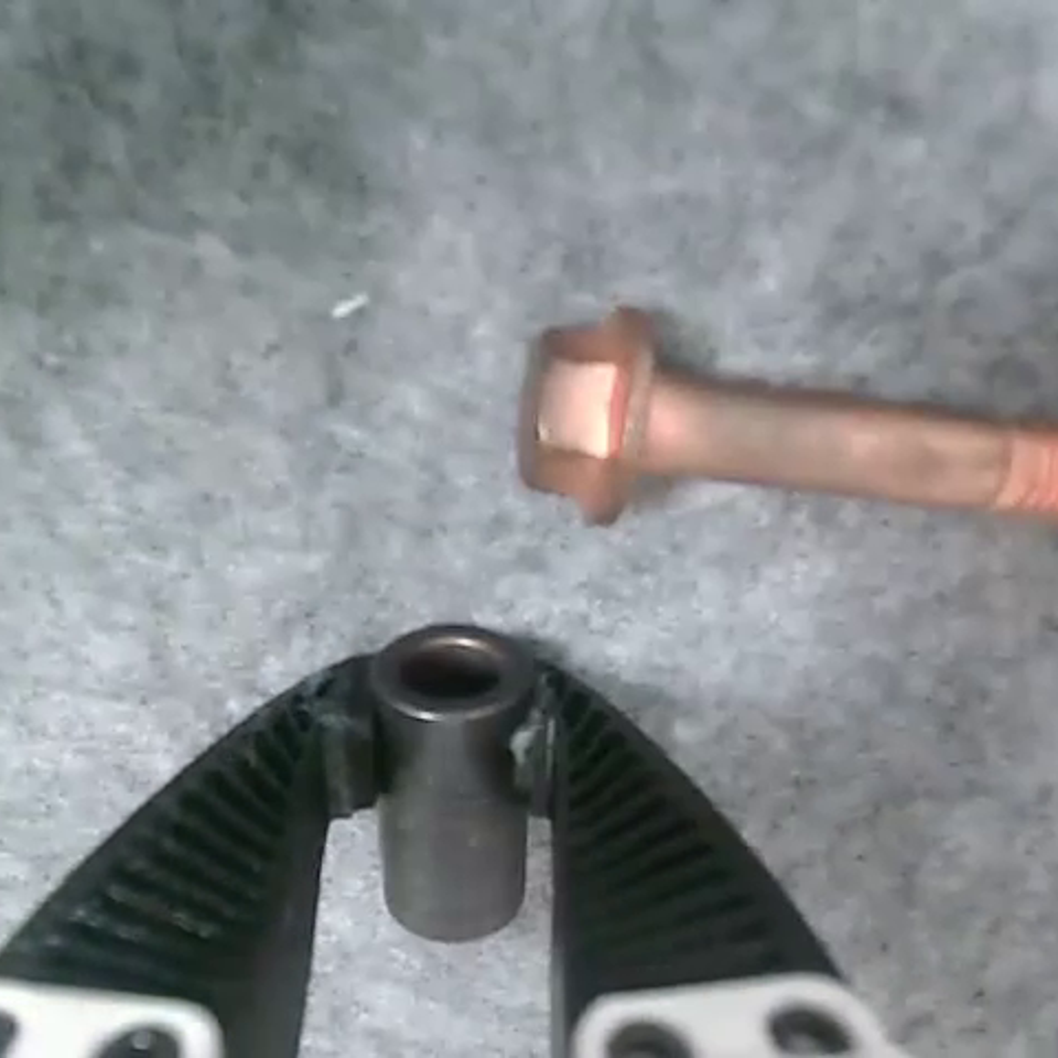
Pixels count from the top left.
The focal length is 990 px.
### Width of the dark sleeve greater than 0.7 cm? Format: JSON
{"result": true}

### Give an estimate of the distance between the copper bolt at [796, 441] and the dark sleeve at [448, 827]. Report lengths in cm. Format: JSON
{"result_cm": 5.7}

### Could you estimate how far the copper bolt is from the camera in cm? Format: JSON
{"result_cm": 9.5}

